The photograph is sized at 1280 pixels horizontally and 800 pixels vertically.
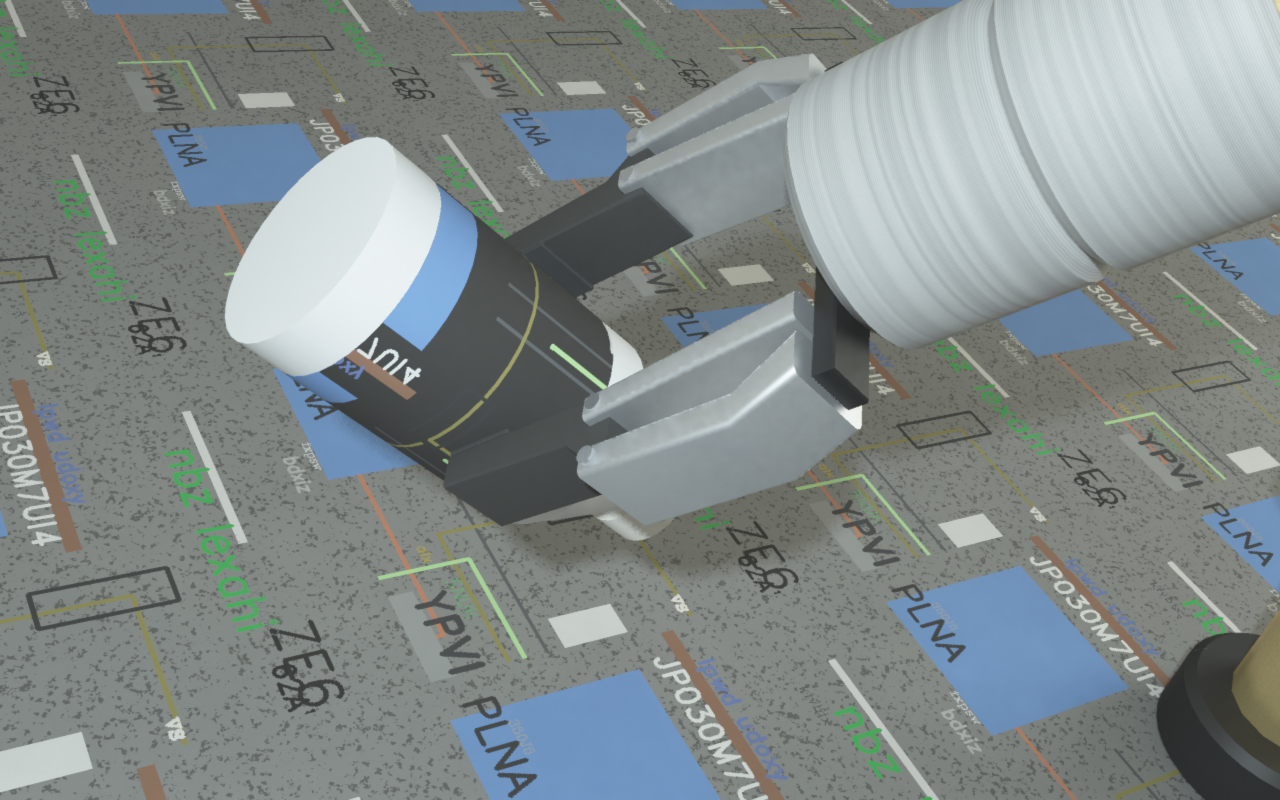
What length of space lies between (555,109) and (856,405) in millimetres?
696

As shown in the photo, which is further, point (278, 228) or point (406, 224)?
point (278, 228)

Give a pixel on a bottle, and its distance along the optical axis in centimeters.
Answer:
[418, 316], 35.2 centimeters

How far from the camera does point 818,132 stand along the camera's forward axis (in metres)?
0.310

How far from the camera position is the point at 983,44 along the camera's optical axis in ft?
0.963

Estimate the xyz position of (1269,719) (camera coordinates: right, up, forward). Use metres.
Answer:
(0.264, -0.134, 0.619)

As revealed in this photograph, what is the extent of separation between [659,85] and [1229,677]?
1.897 ft

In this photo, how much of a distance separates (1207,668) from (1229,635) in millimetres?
30

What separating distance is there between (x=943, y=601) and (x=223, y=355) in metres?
0.362

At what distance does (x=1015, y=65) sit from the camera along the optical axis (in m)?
0.283

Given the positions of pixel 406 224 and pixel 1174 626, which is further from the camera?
pixel 1174 626

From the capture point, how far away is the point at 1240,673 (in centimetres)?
63.8

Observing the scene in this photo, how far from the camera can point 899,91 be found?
30.0cm

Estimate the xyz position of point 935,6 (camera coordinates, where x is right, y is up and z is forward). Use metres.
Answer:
(0.258, 0.344, 1.288)

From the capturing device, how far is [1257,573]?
767 mm

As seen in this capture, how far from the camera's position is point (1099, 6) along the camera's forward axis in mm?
275

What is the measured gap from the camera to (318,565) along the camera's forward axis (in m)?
0.619

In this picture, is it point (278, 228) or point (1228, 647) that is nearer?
point (278, 228)
